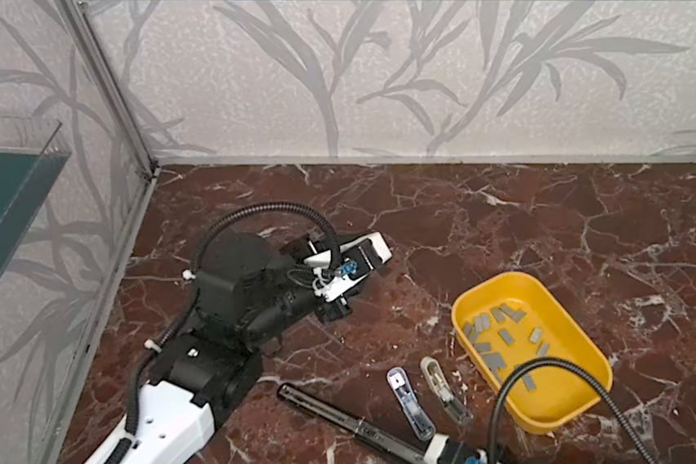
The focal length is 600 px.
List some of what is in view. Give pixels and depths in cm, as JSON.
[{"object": "white mini stapler", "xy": [442, 386], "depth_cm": 90.7}]
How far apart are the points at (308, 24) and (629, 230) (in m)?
0.697
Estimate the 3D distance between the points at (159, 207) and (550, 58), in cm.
79.4
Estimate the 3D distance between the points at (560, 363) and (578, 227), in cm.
57.3
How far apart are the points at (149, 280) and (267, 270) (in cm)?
59.5
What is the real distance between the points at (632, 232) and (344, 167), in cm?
58.1
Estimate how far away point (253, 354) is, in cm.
57.4
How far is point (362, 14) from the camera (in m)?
1.026
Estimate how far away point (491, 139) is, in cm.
125.1
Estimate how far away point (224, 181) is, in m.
1.207
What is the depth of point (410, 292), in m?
1.044
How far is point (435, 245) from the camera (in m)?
1.107
